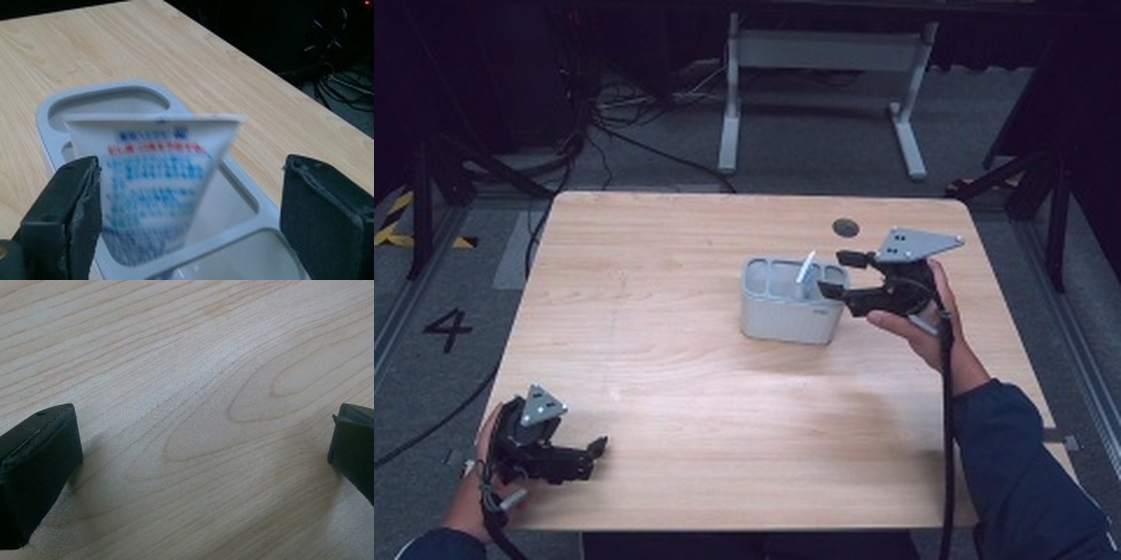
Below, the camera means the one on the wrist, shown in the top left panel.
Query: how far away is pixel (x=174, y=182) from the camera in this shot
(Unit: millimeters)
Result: 138 millimeters.
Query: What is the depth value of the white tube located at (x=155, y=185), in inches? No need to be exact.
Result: 5 inches.
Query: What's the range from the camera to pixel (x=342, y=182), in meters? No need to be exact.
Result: 0.08 meters.
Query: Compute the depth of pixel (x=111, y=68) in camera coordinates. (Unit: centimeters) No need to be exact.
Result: 43 centimeters.
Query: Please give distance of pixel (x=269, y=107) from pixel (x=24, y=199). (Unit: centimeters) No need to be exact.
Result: 27 centimeters.
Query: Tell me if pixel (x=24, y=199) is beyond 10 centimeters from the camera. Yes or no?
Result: Yes.
